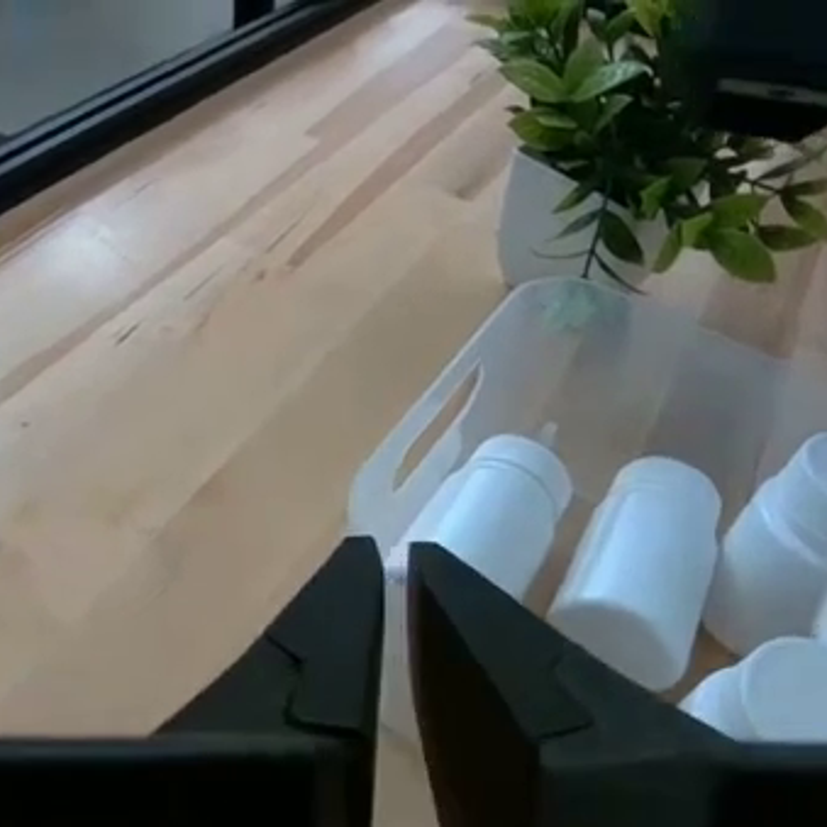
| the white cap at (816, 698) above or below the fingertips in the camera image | Below. |
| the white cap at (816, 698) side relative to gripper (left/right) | Right. |
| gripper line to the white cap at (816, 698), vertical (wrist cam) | 6.3 centimetres down. |
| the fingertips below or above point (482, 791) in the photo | Above. |
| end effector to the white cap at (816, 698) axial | 5.6 centimetres. |
